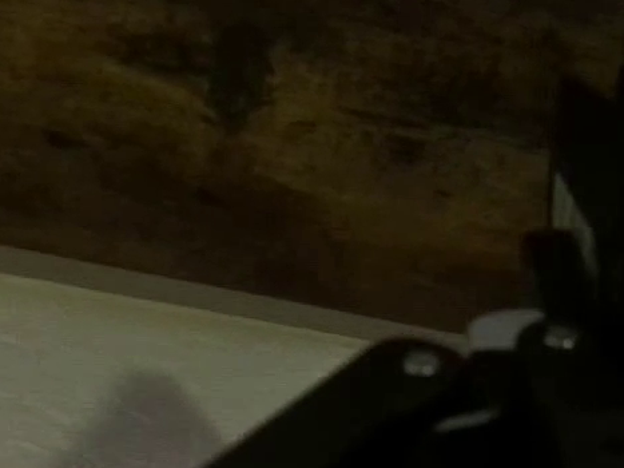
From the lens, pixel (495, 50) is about 441 millimetres away.
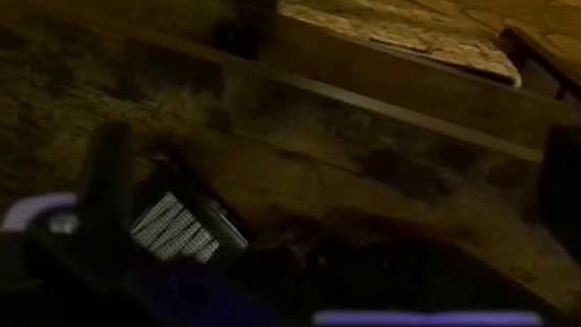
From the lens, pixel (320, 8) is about 1125 millimetres away.
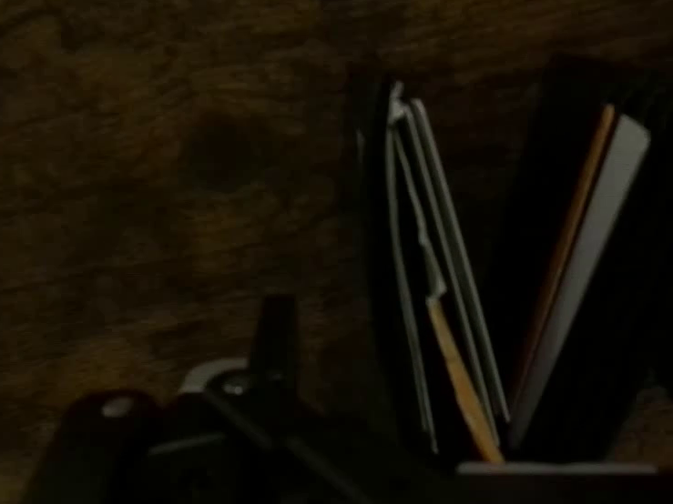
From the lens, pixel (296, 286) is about 235 millimetres away.
